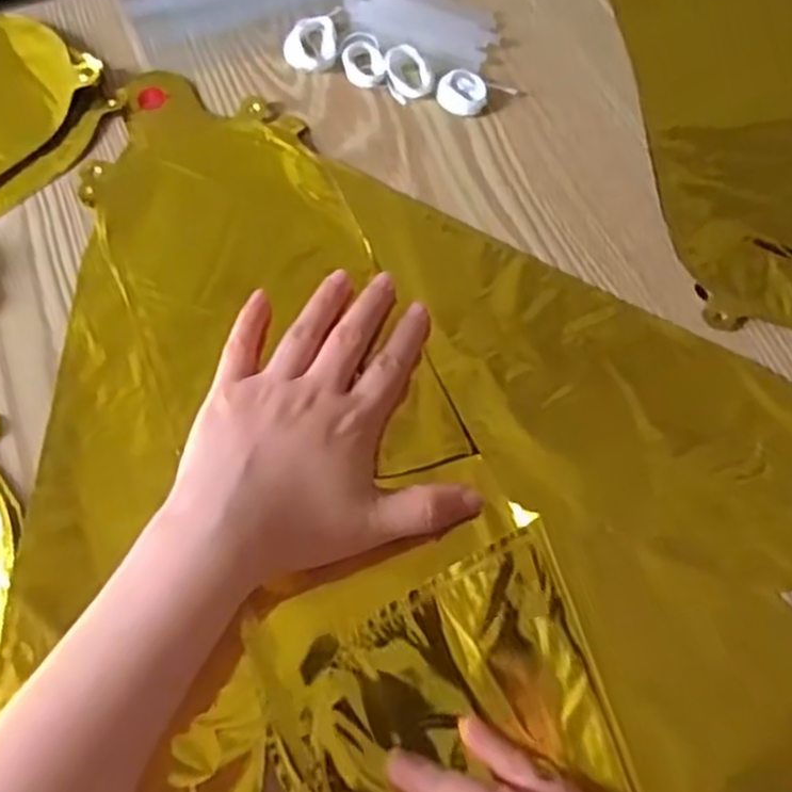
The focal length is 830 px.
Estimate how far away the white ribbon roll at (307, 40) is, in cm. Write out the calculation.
Edges: (311, 16), (311, 73)
Real size ≈ 3.3 cm
Size in the image = 73 - 16 = 57 px
Distance = focal length · real size / size in the image = 830 · 3.3 / 57 = 48.1 cm
